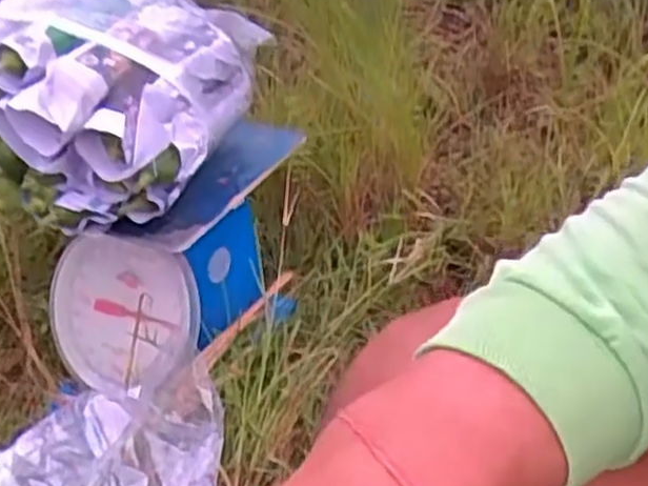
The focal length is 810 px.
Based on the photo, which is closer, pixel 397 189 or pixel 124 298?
pixel 124 298

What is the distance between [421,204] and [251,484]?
1.564ft

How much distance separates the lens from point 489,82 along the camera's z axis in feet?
4.694

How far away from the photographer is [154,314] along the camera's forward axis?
93.1cm

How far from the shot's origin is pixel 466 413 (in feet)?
0.799

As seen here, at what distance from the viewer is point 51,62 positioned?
0.693m

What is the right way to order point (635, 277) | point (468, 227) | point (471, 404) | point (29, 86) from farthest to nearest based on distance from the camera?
point (468, 227) → point (29, 86) → point (635, 277) → point (471, 404)

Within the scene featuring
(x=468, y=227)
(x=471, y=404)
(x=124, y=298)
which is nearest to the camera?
(x=471, y=404)

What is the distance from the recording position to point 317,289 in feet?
3.288

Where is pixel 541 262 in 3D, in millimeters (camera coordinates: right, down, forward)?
(78, 7, 292)

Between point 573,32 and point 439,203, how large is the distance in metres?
0.509

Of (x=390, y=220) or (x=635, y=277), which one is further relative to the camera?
(x=390, y=220)

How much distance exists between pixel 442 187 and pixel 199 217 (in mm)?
446

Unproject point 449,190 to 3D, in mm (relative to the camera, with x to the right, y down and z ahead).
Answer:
(176, -73, 1133)

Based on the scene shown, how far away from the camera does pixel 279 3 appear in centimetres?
149.7

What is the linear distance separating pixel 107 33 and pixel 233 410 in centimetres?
37.5

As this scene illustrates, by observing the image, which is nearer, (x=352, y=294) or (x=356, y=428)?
(x=356, y=428)

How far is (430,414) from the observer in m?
0.250

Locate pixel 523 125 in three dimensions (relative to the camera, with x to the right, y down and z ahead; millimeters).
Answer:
(309, -182, 1252)

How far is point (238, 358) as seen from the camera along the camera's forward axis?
33.92 inches

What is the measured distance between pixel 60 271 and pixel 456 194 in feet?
1.717

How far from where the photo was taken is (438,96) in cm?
134.2

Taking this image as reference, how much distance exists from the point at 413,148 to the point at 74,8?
1.690ft
